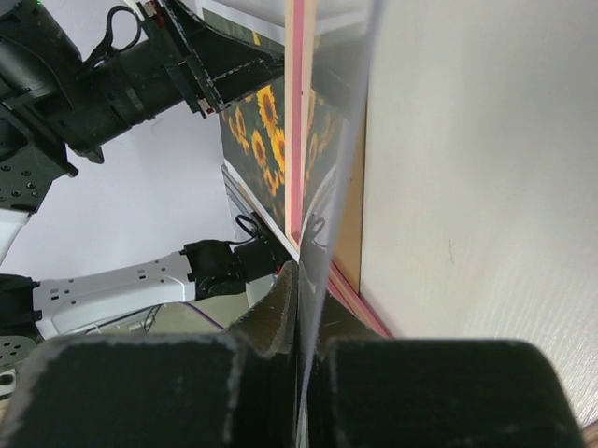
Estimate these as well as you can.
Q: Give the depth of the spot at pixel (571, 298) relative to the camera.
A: about 16.9 cm
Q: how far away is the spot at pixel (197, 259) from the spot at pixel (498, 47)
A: about 47.7 cm
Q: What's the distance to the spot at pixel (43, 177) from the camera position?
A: about 31.3 cm
